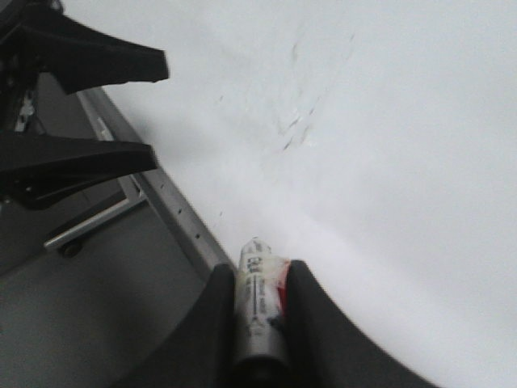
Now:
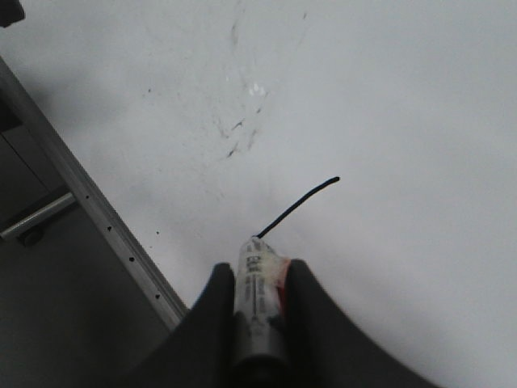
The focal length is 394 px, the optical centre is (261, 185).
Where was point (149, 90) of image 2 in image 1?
[221, 98]
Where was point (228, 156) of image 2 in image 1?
[284, 149]
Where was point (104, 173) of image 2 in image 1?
[176, 165]
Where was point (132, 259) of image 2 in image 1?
[196, 236]
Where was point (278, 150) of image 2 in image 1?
[327, 143]
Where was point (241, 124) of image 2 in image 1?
[296, 122]
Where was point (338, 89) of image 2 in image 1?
[378, 94]
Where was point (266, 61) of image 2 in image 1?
[319, 73]
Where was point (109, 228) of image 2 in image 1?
[177, 210]
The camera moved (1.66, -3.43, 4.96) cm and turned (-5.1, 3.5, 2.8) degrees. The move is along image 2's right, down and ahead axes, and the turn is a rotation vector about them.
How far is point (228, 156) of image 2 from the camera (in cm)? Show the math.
Same point in image 1: (284, 149)
Lens distortion: small
Corrected for the turn = (284, 149) rotated by (5.1, -3.5, -2.8) degrees = (257, 113)
Shift in y = 113 - 156 = -43 px
Pixels from centre = 113 - 185 = -72 px
Depth = (focal length · move down - pixels from centre · move ahead) / shift = (394 · (-3.43) - (-72) · 4.96) / (-43) = (-1351.42 - (-357.12)) / (-43) = -994.3 / (-43) = 23.1 cm
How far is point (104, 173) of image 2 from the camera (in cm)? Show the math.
Same point in image 1: (176, 165)
Lens distortion: small
Corrected for the turn = (176, 165) rotated by (5.1, -3.5, -2.8) degrees = (148, 134)
Shift in x = 148 - 104 = 44 px
Pixels from centre = 148 - 261 = -113 px
Depth = (focal length · move right - pixels from centre · move ahead) / shift = (394 · 1.66 - (-113) · 4.96) / 44 = (654.04 - (-560.48)) / 44 = 1214.52 / 44 = 27.6 cm
